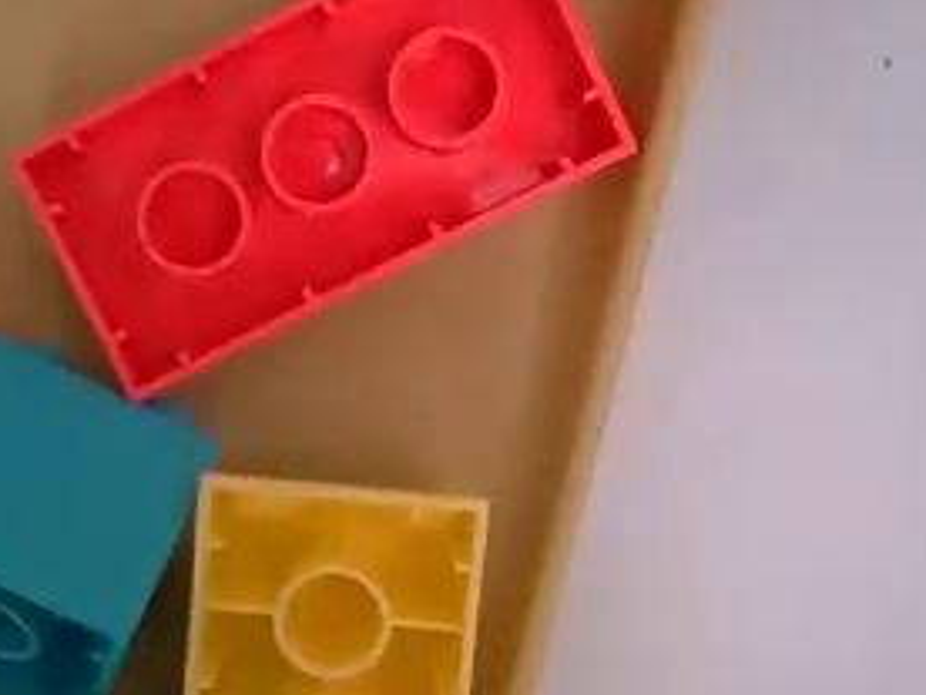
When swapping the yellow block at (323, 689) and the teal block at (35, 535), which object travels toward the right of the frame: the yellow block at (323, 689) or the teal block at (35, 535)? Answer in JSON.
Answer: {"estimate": "the teal block"}
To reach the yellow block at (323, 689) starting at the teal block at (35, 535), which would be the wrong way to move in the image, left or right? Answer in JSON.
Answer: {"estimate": "left"}
